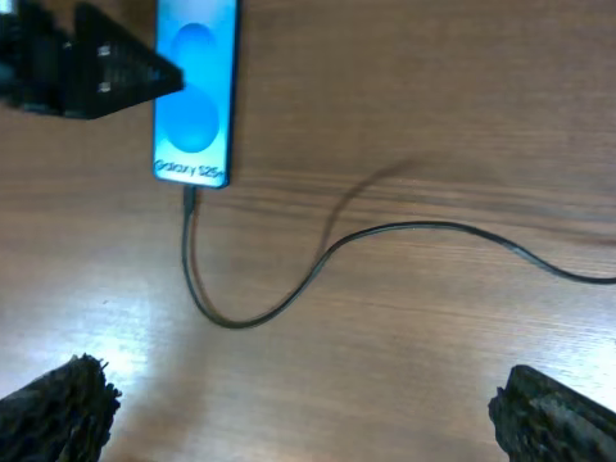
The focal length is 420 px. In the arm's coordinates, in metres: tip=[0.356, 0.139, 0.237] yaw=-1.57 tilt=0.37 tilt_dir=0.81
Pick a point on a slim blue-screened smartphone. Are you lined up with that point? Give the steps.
Slim blue-screened smartphone: pixel (196, 44)
Where the gripper would land: (395, 223)
Gap right in the picture ≈ -0.165 m
Gap up in the picture ≈ 0.142 m
Picture right, in the arm's axes = (cos(yaw), sin(yaw)) = (cos(-1.57), sin(-1.57)) = (0.001, -1.000)
Picture up, in the arm's axes = (-sin(yaw), cos(yaw)) = (1.000, 0.001)
Move = gap right · picture right + gap up · picture up = -0.165 · (0.001, -1.000) + 0.142 · (1.000, 0.001) = (0.142, 0.165) m
Target = tip + move = (0.356, 0.139) + (0.142, 0.165) = (0.498, 0.304) m
Length of the move = √(0.142² + 0.165²) = 0.218 m
Lined up (within 0.02 m)? 0.218 ≥ 0.02, so no
